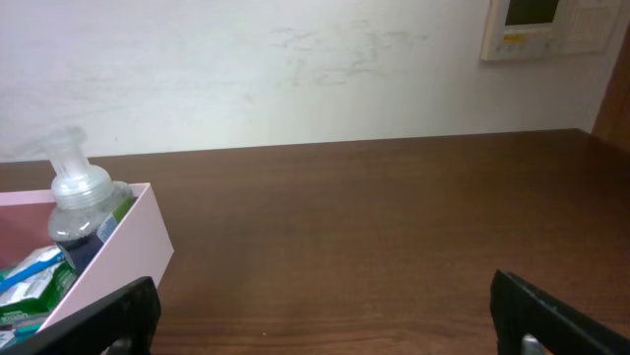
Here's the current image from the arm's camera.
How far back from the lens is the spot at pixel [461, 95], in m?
Looks like 0.590 m.

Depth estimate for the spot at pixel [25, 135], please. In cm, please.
Roughly 60.6 cm from the viewpoint.

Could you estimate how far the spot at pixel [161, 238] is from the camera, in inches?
Around 13.5 in.

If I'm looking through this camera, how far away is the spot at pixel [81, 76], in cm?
Maybe 55.6 cm.

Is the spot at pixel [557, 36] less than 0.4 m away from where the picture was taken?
no

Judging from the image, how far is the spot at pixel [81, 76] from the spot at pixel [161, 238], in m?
Looks like 0.404 m.

